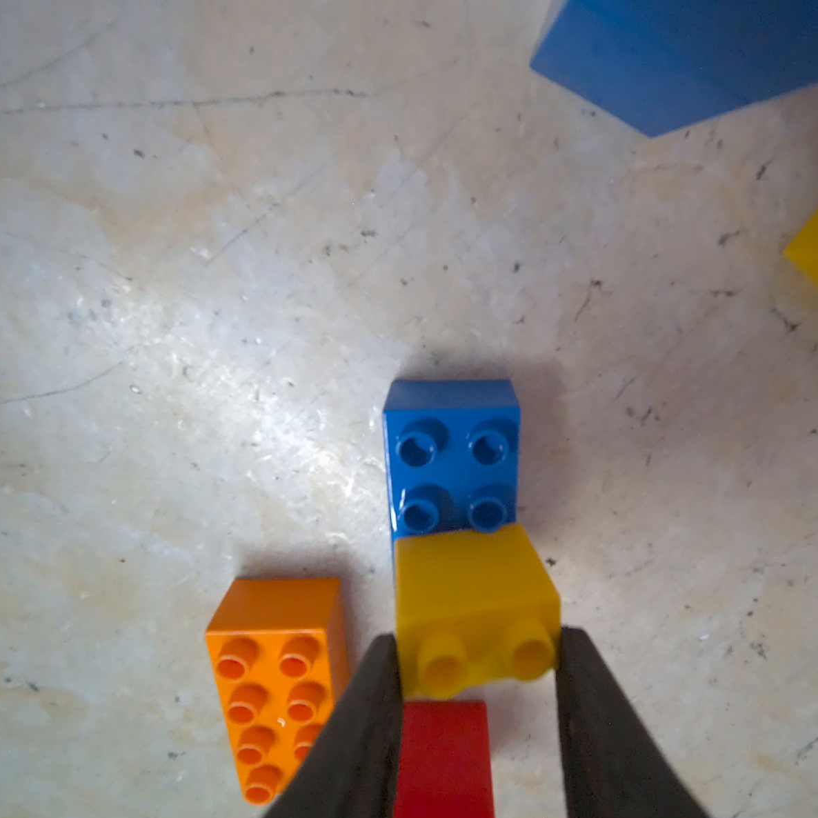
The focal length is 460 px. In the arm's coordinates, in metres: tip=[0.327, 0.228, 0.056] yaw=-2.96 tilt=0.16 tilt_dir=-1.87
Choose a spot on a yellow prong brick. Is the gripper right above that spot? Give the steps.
Yellow prong brick: at (475, 589)
Going straight down, the gripper lands at: (477, 671)
Offset right in the picture ≈ 0.000 m
Offset up in the picture ≈ 0.015 m
Picture right, in the arm's axes = (cos(yaw), sin(yaw)) = (cos(-2.96), sin(-2.96)) = (-0.984, -0.181)
Picture up, in the arm's axes = (-sin(yaw), cos(yaw)) = (0.181, -0.984)
Move = offset right × picture right + offset up × picture up = 0.000 × (-0.984, -0.181) + 0.015 × (0.181, -0.984) = (0.003, -0.015) m
New position = tip + move = (0.327, 0.228) + (0.003, -0.015) = (0.330, 0.213) m
Distance to move = √(0.003² + (-0.015)²) = 0.015 m
Lined up (within 0.02 m)? 0.015 < 0.02, so yes
